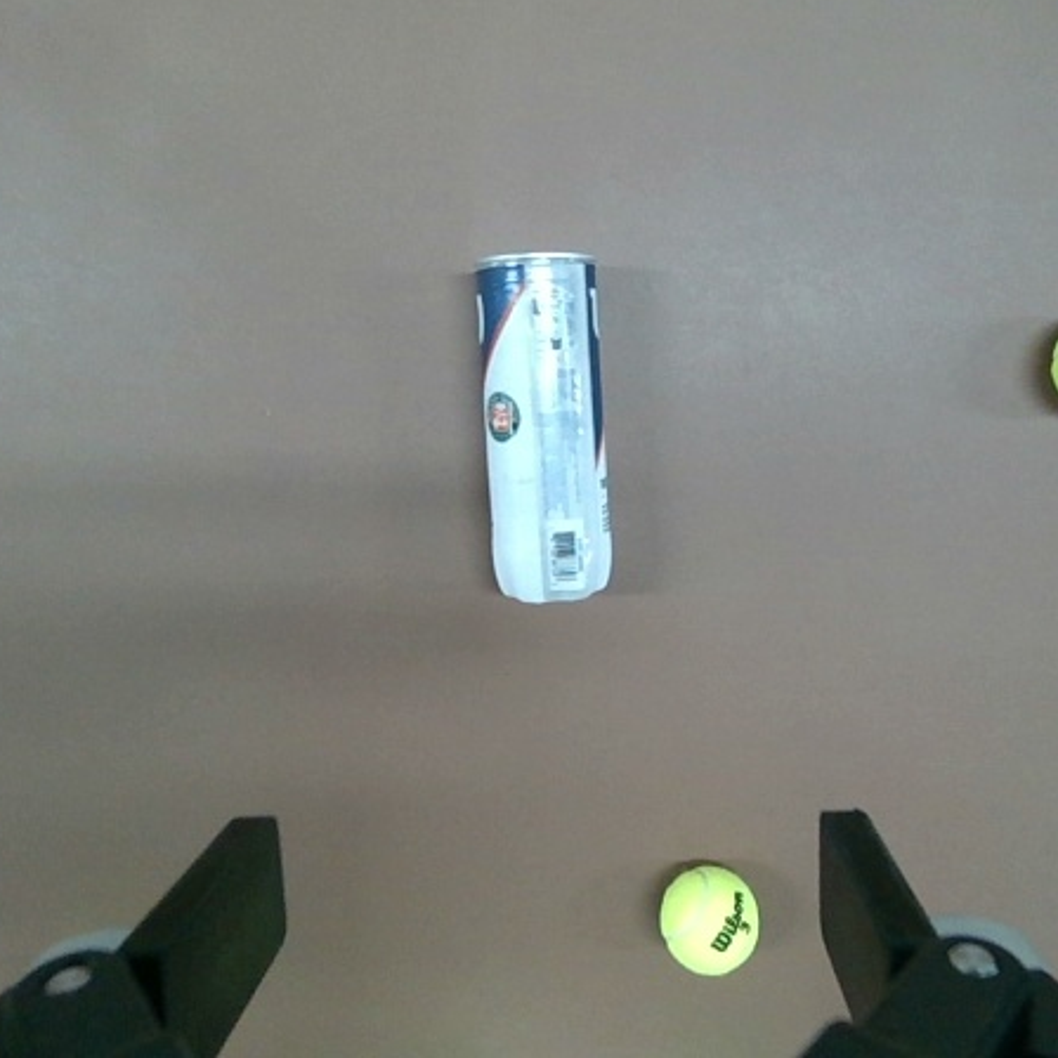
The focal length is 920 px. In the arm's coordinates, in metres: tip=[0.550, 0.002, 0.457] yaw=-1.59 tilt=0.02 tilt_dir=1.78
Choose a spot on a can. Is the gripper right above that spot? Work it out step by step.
Can: at (537, 296)
Where the gripper would land: (602, 513)
Gap right in the picture ≈ -0.037 m
Gap up in the picture ≈ 0.130 m
Picture right, in the arm's axes = (cos(yaw), sin(yaw)) = (cos(-1.59), sin(-1.59)) = (-0.019, -1.000)
Picture up, in the arm's axes = (-sin(yaw), cos(yaw)) = (1.000, -0.019)
Move = gap right × picture right + gap up × picture up = -0.037 × (-0.019, -1.000) + 0.130 × (1.000, -0.019) = (0.131, 0.035) m
New position = tip + move = (0.550, 0.002) + (0.131, 0.035) = (0.681, 0.037) m
Length of the move = √(0.131² + 0.035²) = 0.136 m
Lined up (within 0.02 m)? 0.136 ≥ 0.02, so no
